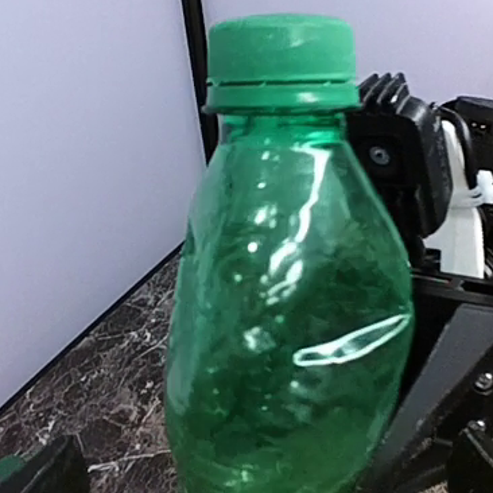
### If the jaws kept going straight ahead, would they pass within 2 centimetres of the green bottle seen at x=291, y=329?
no

